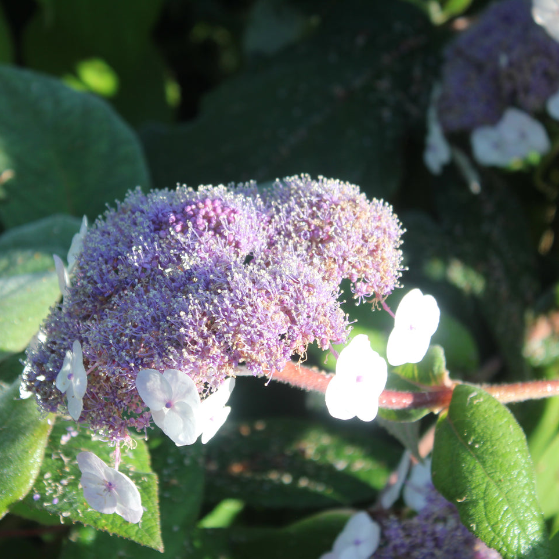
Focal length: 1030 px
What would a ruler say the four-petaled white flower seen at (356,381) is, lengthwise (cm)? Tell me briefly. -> 2.3 centimetres, roughly.
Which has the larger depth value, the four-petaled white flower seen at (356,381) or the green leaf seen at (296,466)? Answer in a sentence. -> The more distant is the green leaf.
